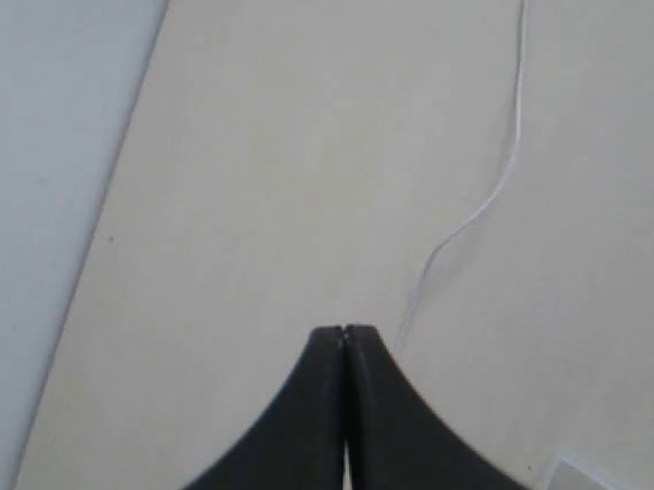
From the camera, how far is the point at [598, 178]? 25 cm
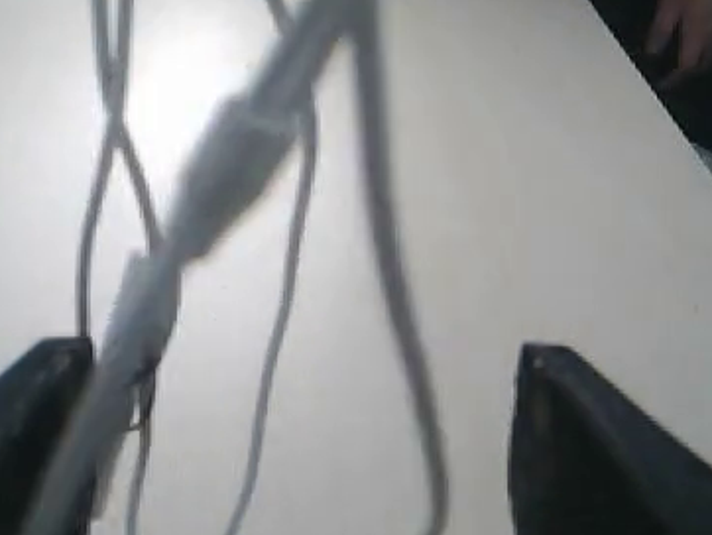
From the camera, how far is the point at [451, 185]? 52 cm
